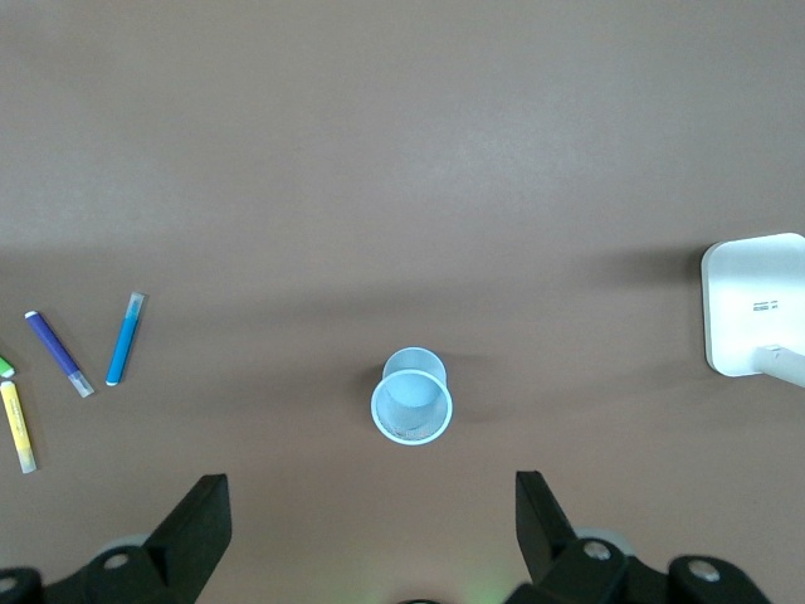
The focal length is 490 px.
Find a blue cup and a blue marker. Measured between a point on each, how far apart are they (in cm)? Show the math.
Blue cup: pixel (411, 402), depth ≈ 62.6 cm
Blue marker: pixel (135, 302), depth ≈ 63.5 cm
Difference across the image ≈ 38.5 cm
Depth difference = 63.5 - 62.6 = 0.9 cm
Total distance = sqrt(difference across the image^2 + depth difference^2) = sqrt(38.5^2 + 0.9^2) = 38.5 cm
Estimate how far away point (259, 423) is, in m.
0.659
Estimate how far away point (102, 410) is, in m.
0.669
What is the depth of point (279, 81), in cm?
57.8
